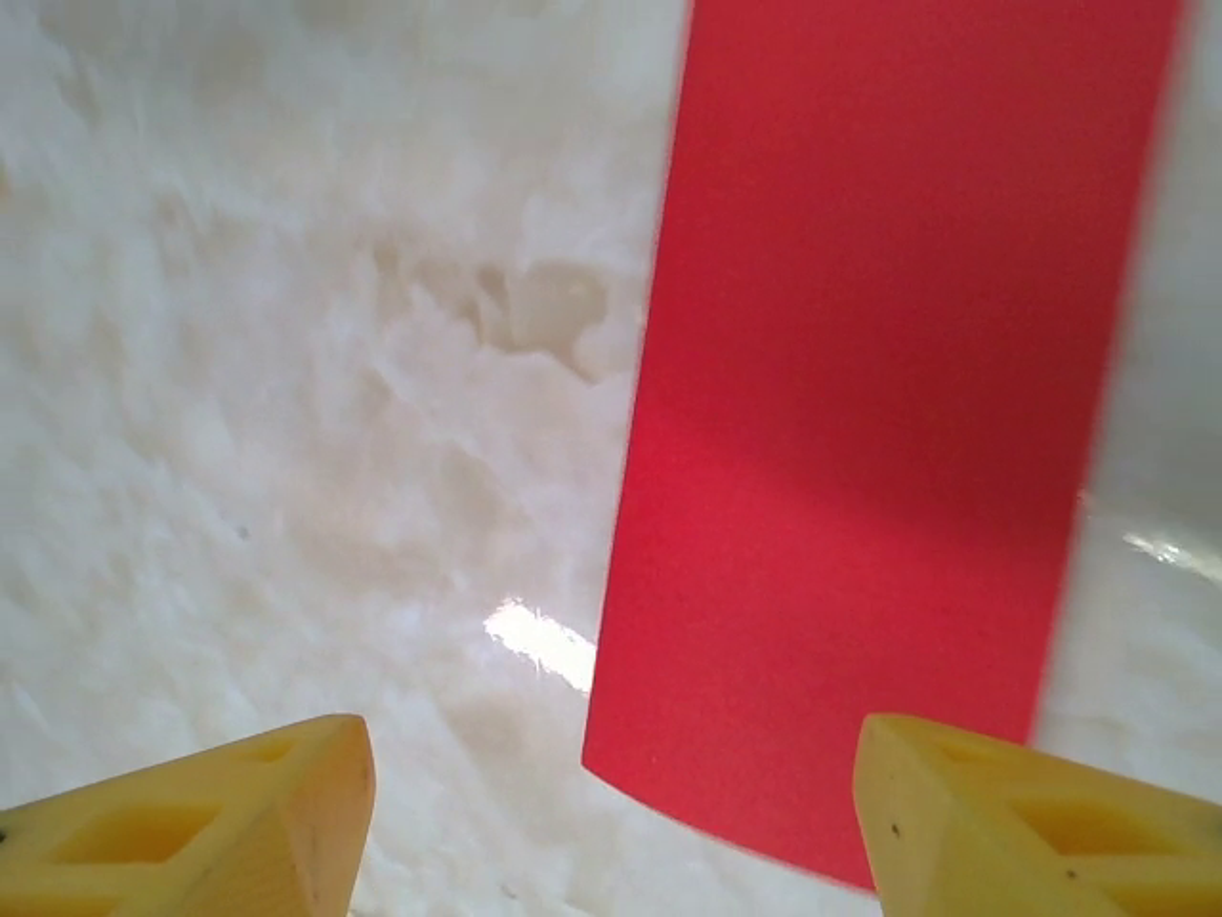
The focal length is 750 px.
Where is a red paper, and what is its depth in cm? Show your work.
Location: (902, 195)
Endpoints: (641, 386), (1086, 454)
Size in pixels = √((1086 − 641)² + (454 − 386)²) = 450 px
Physical size ≈ 9.5 cm
Depth = focal length × physical size ÷ size in pixels = 750 × 9.5 ÷ 450 = 15.8 cm
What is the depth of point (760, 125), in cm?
16.7
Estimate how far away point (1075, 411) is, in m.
0.146
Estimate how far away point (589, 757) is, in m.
0.194
